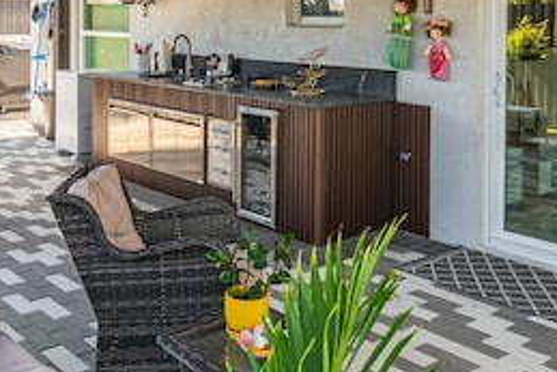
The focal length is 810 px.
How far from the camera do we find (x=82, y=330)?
14.9 ft

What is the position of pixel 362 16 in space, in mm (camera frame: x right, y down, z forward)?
(699, -1418, 6632)

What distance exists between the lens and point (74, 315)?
4.76 m

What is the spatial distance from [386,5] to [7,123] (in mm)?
8449

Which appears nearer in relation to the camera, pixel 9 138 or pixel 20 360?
pixel 20 360

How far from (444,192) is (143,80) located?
3465 mm

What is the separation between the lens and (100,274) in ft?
11.7

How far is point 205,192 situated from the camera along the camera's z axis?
23.9 feet

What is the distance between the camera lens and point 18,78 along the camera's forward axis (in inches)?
575

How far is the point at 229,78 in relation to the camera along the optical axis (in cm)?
786

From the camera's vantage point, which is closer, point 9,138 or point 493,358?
point 493,358

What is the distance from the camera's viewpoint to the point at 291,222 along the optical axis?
250 inches

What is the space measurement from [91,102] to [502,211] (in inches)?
212

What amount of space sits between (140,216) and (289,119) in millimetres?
2274

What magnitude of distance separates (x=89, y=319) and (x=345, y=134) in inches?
97.2

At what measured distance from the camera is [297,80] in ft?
23.7

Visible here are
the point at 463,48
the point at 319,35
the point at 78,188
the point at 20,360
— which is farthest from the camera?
the point at 319,35

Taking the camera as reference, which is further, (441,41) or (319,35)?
(319,35)

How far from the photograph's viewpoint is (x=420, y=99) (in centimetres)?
628

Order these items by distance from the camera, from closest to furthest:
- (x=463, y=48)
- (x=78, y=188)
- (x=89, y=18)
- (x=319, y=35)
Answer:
1. (x=78, y=188)
2. (x=463, y=48)
3. (x=319, y=35)
4. (x=89, y=18)

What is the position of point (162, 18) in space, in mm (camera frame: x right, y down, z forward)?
(-1323, -1916, 9110)

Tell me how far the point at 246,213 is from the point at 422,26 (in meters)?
2.13

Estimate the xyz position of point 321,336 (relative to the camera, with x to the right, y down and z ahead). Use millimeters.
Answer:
(71, 245, 1328)
